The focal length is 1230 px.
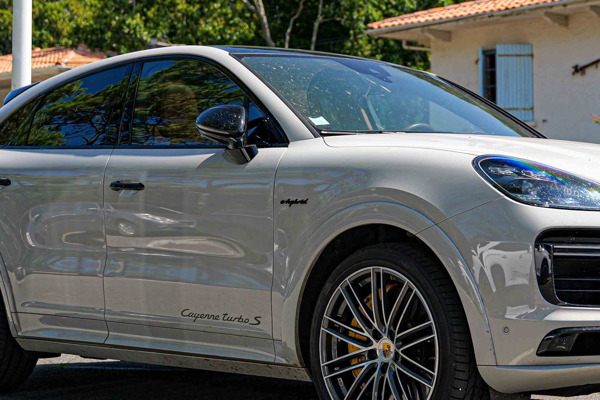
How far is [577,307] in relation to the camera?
14.1ft

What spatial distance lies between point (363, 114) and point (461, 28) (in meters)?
21.0

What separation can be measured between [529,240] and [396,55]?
34.1 meters

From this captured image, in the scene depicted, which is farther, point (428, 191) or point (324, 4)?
point (324, 4)

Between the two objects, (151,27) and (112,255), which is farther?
(151,27)

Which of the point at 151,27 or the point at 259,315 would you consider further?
the point at 151,27

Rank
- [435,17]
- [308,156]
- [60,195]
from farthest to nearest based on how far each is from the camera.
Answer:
[435,17] > [60,195] > [308,156]

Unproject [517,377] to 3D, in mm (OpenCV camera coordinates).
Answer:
(771, 633, 4344)

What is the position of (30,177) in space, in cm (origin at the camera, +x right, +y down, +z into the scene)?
(-135, -12, 631)

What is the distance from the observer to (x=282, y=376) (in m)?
5.21

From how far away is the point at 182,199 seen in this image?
5491 millimetres

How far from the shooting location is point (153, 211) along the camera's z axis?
5609mm

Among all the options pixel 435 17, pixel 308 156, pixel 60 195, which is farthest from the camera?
pixel 435 17

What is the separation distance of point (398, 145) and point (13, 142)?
2.69 metres

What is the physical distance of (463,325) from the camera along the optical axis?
4.47 m

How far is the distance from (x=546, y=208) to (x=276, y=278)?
1.26m

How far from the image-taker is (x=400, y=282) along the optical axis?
4.70 metres

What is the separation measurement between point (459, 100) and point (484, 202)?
172cm

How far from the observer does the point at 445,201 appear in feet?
14.9

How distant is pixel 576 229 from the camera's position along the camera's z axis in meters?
4.31

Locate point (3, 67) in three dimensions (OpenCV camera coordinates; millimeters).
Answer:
(-9782, -4392, 41451)

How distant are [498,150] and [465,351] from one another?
2.58ft

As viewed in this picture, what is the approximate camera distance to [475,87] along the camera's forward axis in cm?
2590
